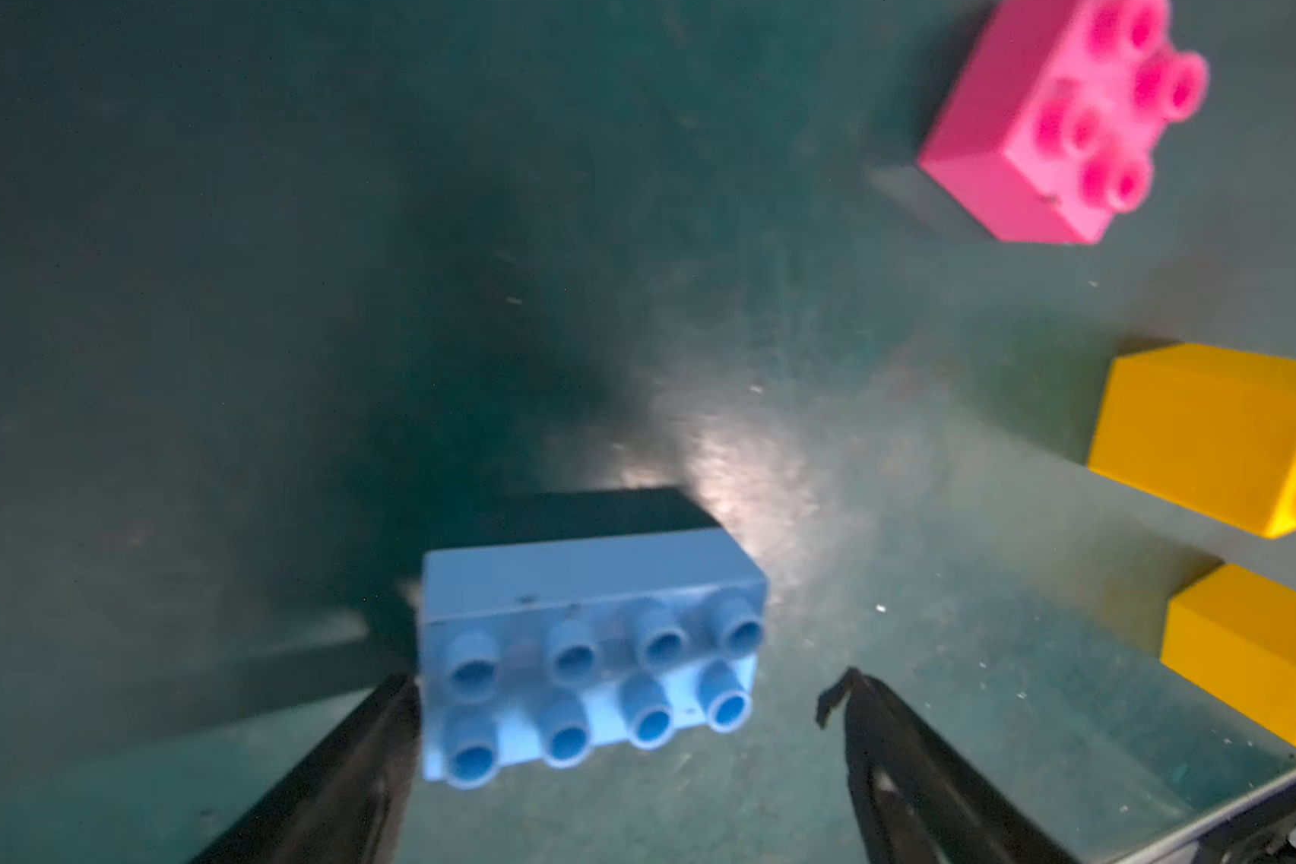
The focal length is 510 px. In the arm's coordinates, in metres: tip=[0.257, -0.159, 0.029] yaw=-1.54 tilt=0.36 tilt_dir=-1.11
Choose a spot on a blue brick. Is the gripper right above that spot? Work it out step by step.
Blue brick: pixel (587, 655)
Spot straight below the gripper: (632, 710)
Offset right in the picture ≈ -0.010 m
Offset up in the picture ≈ 0.015 m
Picture right, in the arm's axes = (cos(yaw), sin(yaw)) = (cos(-1.54), sin(-1.54)) = (0.031, -1.000)
Picture up, in the arm's axes = (-sin(yaw), cos(yaw)) = (1.000, 0.031)
Move = offset right * picture right + offset up * picture up = -0.010 * (0.031, -1.000) + 0.015 * (1.000, 0.031) = (0.015, 0.010) m
Target = tip + move = (0.257, -0.159) + (0.015, 0.010) = (0.272, -0.149) m
Length of the move = sqrt(0.015^2 + 0.010^2) = 0.018 m
Lined up (within 0.02 m)? 0.018 < 0.02, so yes
